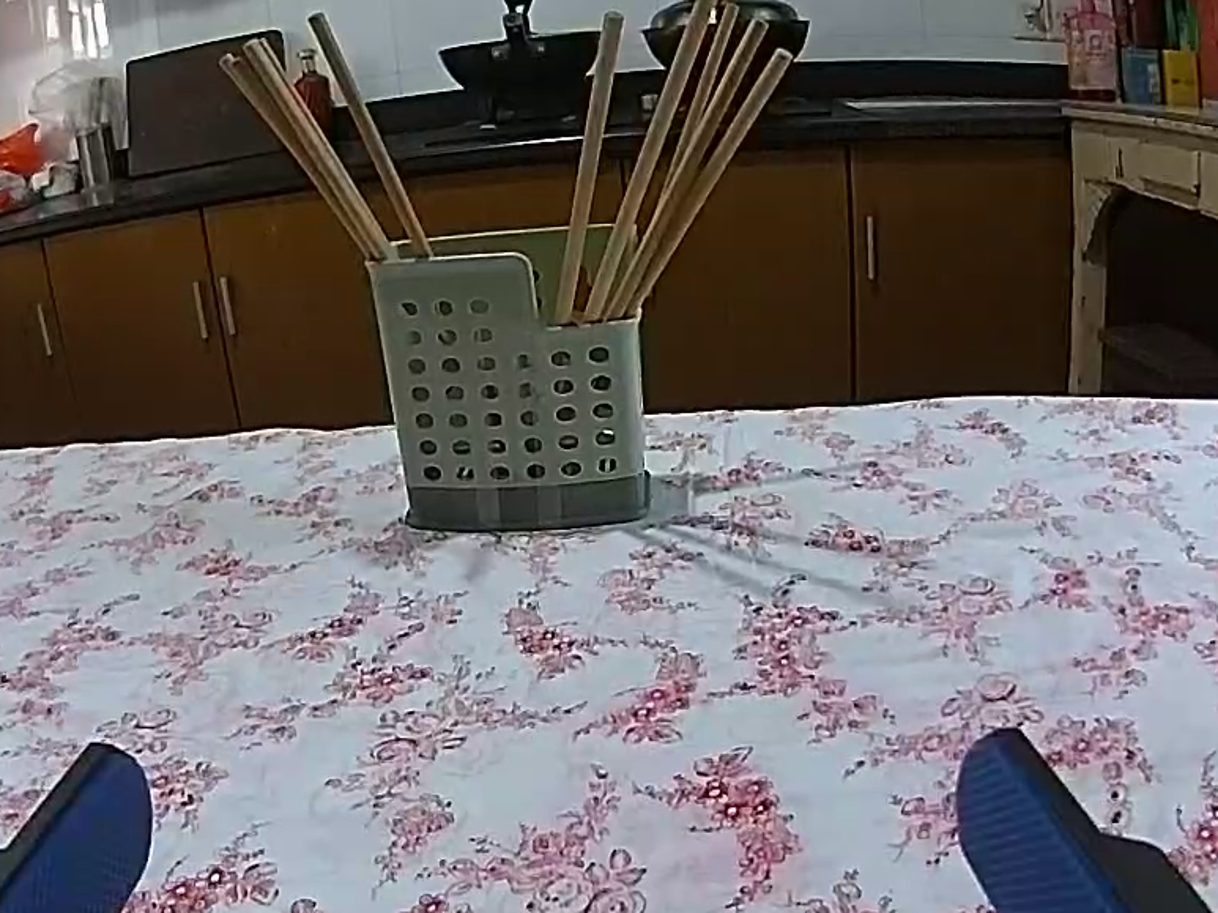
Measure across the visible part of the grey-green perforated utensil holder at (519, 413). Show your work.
Real size ~ 12.3 cm
Opposite edges: (391, 391), (640, 370)
Size in the image = sqrt((640 - 391)**2 + (391 - 370)**2) = 250 px
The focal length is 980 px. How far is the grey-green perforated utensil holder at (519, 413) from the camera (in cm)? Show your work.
Distance = focal length * real size / size in the image = 980 * 12.3 / 250 = 48.2 cm
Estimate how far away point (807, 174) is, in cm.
150.9
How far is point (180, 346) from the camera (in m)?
1.725
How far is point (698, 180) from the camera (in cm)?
40.7
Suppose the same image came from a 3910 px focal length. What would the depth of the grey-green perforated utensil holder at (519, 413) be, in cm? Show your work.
Distance = focal length * real size / size in the image = 3910 * 12.3 / 250 = 192.4 cm
